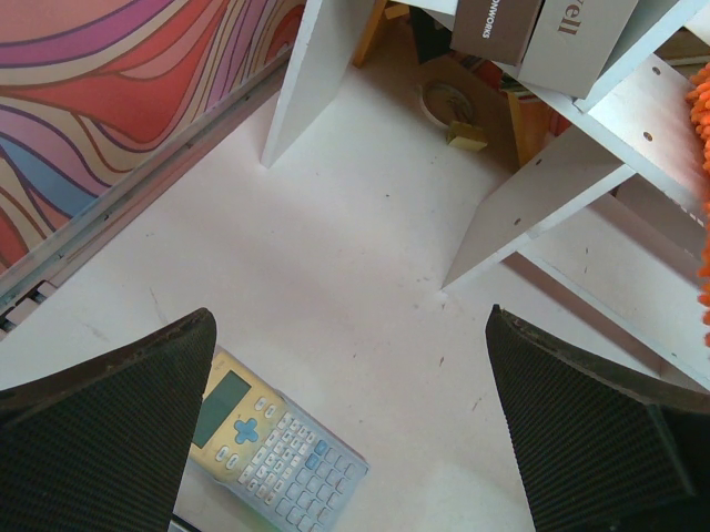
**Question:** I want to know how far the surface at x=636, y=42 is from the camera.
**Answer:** 23.8 cm

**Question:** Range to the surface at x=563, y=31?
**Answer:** 22.9 cm

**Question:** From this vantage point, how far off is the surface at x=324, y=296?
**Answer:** 43.7 cm

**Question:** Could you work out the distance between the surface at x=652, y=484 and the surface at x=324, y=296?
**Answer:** 37.8 cm

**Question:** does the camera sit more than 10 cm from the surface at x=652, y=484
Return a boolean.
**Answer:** false

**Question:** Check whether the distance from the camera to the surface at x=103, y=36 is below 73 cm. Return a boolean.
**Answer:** true

